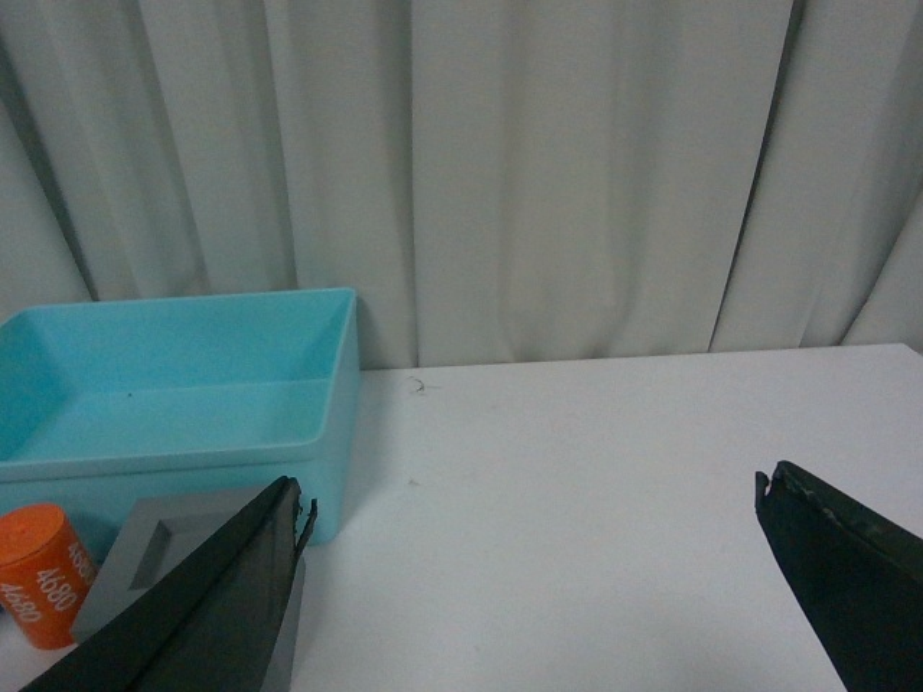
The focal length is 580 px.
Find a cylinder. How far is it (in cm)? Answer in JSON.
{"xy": [41, 574], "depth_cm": 33.0}
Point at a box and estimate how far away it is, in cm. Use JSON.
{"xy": [175, 388], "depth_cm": 59.6}
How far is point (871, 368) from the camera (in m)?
0.616
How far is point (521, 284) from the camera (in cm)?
58.6
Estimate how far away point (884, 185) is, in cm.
54.7
